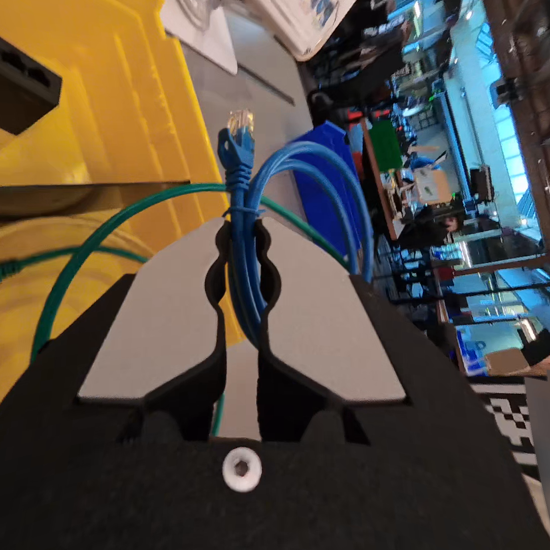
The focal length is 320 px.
From the viewpoint of this photo, the surface at (24, 230) is 202 millimetres away.
Seen from the camera, the surface at (87, 295) lies at a depth of 238 millimetres.
Of the surface at (143, 273) and the surface at (291, 30), the one nearer the lens is the surface at (143, 273).
In camera coordinates, the surface at (188, 276) has a depth of 92 millimetres.
Of the two, the surface at (223, 284) and the surface at (356, 525), the one nearest the camera is the surface at (356, 525).
